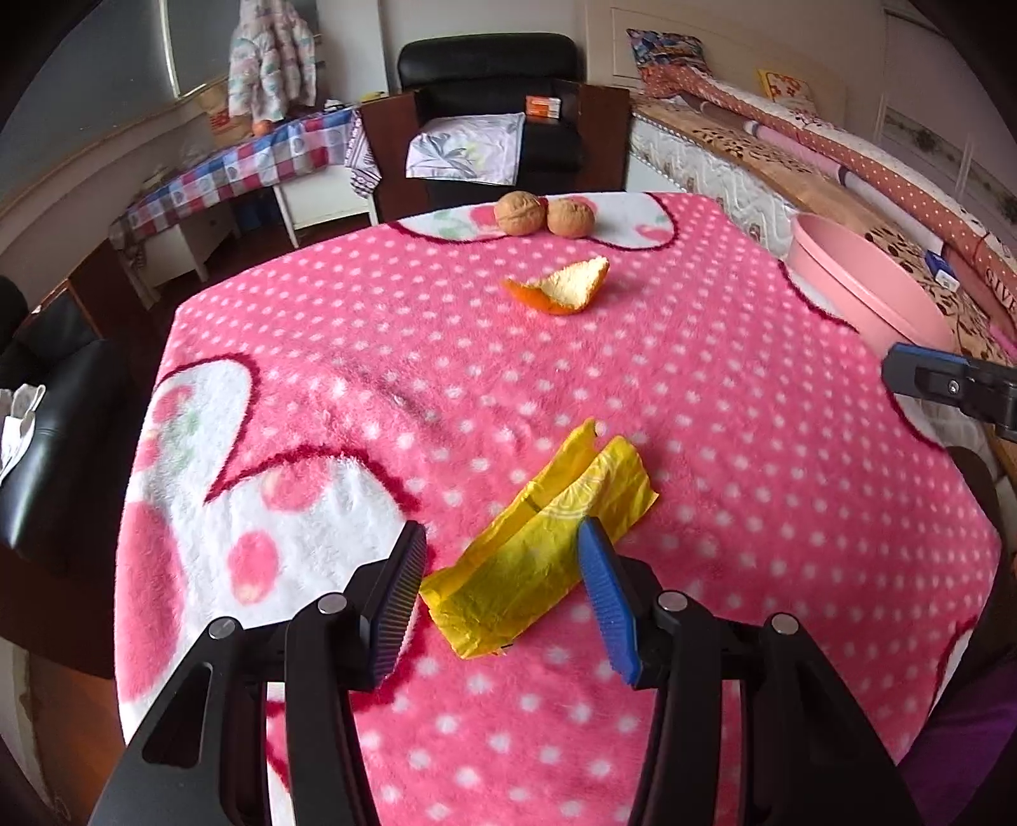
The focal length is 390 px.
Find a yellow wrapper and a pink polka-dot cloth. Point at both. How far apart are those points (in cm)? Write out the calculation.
Yellow wrapper: pixel (520, 566), depth ≈ 11.8 cm
Pink polka-dot cloth: pixel (386, 345), depth ≈ 20.6 cm
Gap across the image ≈ 11.4 cm
Depth gap = 20.6 - 11.8 = 8.8 cm
Total distance = √(gap across the image² + depth gap²) = √(11.4² + 8.8²) = 14.4 cm
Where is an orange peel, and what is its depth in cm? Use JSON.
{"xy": [566, 291], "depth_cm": 22.2}
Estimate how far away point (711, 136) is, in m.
0.683
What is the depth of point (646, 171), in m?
1.070
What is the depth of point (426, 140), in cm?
102.8
